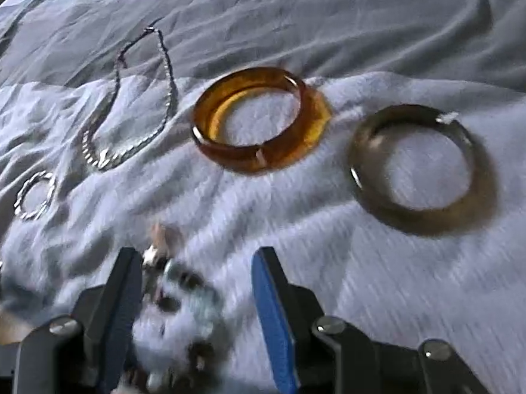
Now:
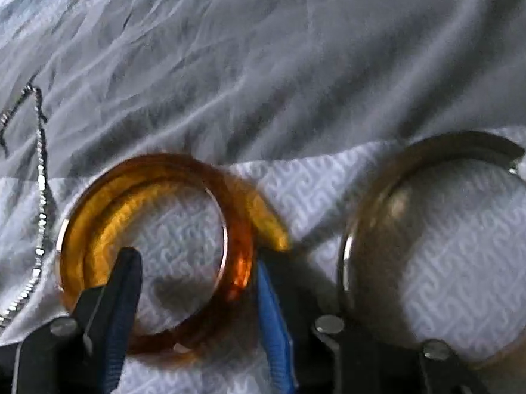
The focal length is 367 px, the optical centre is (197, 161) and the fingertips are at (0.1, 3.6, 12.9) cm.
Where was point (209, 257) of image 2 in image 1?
[283, 118]
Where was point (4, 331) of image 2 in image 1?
[120, 164]
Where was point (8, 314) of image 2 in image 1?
[125, 153]
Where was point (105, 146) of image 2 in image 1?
[223, 63]
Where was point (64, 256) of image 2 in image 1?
[194, 109]
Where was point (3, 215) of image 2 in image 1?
[131, 96]
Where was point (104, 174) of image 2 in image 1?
[225, 76]
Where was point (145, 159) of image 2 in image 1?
[255, 70]
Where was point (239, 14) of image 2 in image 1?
[316, 10]
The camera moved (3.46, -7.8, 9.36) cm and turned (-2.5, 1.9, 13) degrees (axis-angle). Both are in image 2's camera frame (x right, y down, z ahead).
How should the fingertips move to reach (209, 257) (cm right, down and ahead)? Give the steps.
Same point in image 1: (283, 118)
Lens distortion: small
Without the rotation = (283, 118) rotated by (2.5, -1.9, -13) degrees = (257, 85)
Disparity in y = 85 - 257 = -172 px
Pixels from centre = 85 - 161 = -76 px
Depth = (focal length · move down - pixels from centre · move ahead) / disparity = (367 · (-7.8) - (-76) · 9.36) / (-172) = (-2862.6 - (-711.36)) / (-172) = -2151.24 / (-172) = 12.5 cm
Right of the camera = (x - centre x) · depth / focal length = (209 - 197) · 12.5 / 367 = 0.4 cm
Down from the camera = (y - centre y) · depth / focal length = (257 - 161) · 12.5 / 367 = 3.3 cm
From the fingertips = (right, down, depth) - fingertips = (0.4, 3.3, 12.5) - (0.1, 3.6, 12.9) = (0.3, -0.3, -0.4) cm
Is that point where the fingertips would close? yes
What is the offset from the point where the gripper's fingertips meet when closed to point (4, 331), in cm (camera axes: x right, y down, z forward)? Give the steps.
Same point in image 1: (120, 164)
Lens distortion: too large to triangulate
Depth ≈ 13.9 cm
Right of the camera ≈ -8.9 cm
Down from the camera ≈ 7.8 cm
From the fingertips = (right, down, depth) - fingertips = (-8.9, 7.8, 13.9) - (0.1, 3.6, 12.9) = (-9.0, 4.2, 1.0) cm
Is that point where the fingertips would close? no
